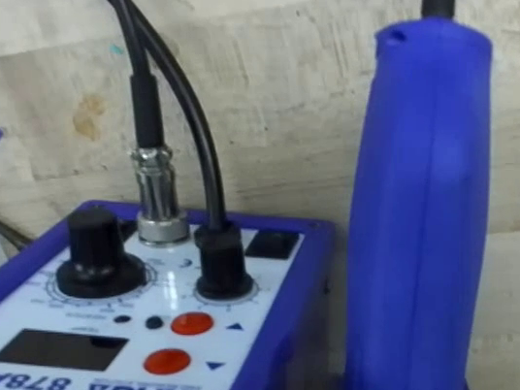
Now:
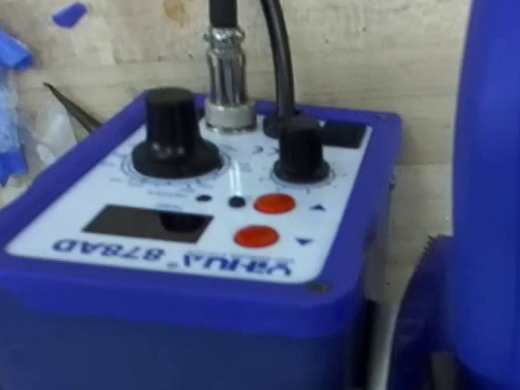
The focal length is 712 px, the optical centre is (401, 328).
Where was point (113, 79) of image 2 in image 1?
[35, 194]
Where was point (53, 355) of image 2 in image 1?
out of view
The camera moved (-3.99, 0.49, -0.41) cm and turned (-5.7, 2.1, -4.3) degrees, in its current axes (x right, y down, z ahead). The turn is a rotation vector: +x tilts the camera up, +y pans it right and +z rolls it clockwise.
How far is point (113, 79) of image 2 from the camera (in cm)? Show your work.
Match in image 1: (35, 194)
Lens distortion: small
Corrected for the turn = (35, 194) rotated by (5.7, -2.1, 4.3) degrees = (5, 86)
Parallax in x = 5 - 113 = -108 px
Pixels from centre = 5 - 401 = -396 px
Depth = (focal length * move right - pixels from centre * move ahead) / parallax = (712 * (-3.99) - (-396) * (-0.41)) / (-108) = (-2840.88 - 162.36) / (-108) = -3003.24 / (-108) = 27.8 cm
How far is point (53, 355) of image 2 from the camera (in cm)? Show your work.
Match in image 1: out of view, so can't triangulate
Depth by eye ~ 17.9 cm
